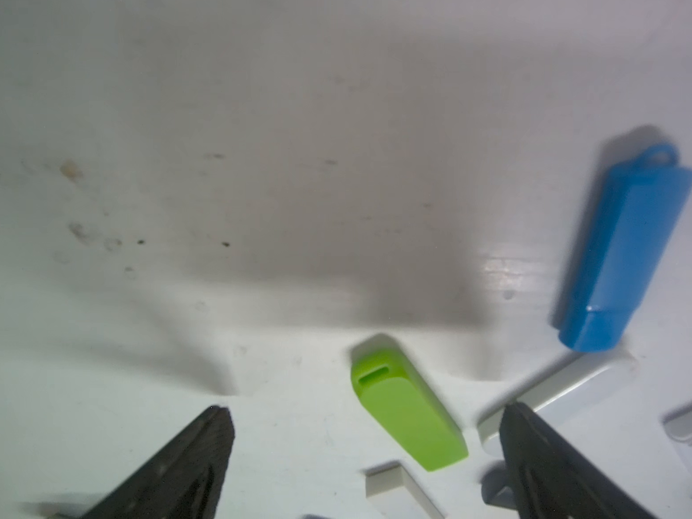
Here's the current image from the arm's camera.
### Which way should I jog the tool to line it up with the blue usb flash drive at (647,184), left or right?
right

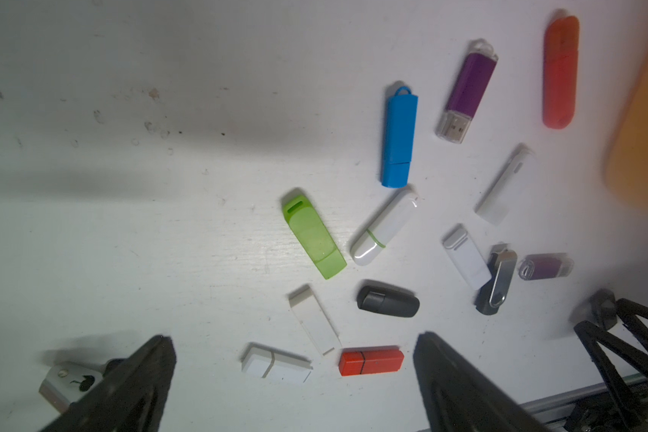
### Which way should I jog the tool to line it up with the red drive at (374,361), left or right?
right

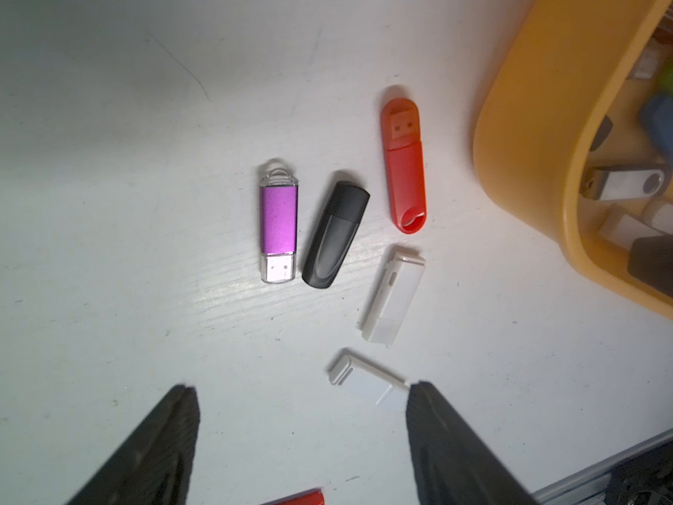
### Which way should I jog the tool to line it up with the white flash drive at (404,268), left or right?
right

